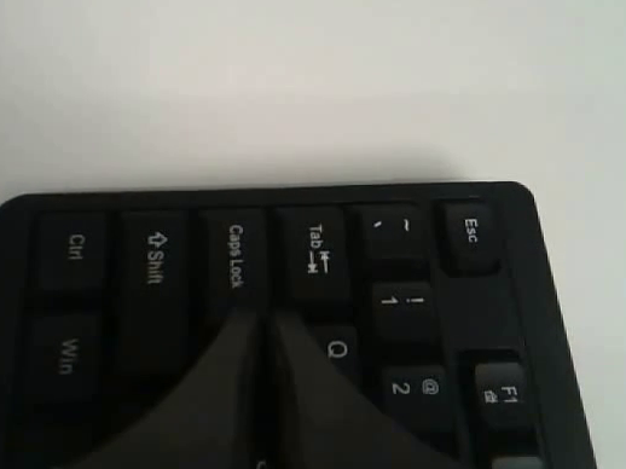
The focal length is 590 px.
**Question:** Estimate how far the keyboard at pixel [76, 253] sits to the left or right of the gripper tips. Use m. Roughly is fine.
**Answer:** left by 0.04 metres

